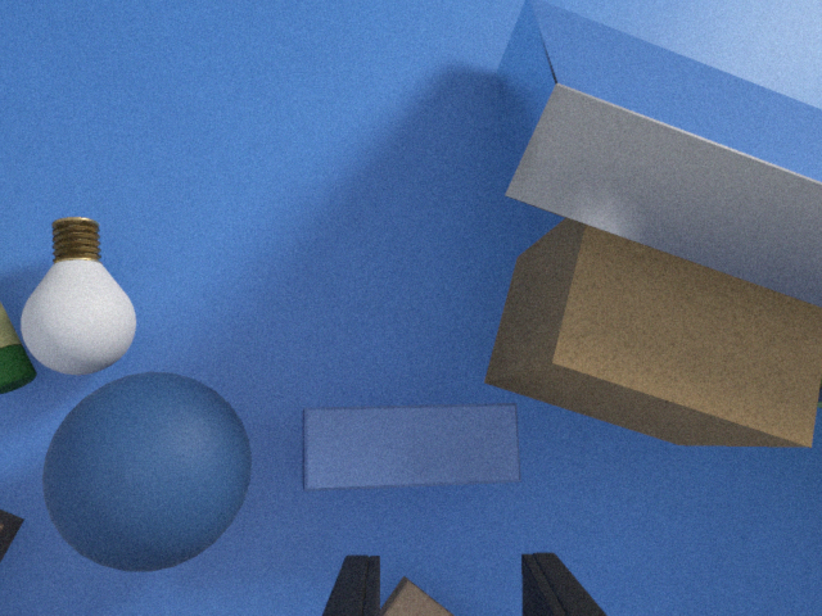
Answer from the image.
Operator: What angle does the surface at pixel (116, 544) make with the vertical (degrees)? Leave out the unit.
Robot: 49
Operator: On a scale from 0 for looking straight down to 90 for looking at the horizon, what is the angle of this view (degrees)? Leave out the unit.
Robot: 15
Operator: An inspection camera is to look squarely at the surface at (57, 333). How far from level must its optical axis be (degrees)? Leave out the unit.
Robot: 69
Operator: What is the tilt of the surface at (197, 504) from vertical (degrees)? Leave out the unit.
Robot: 51
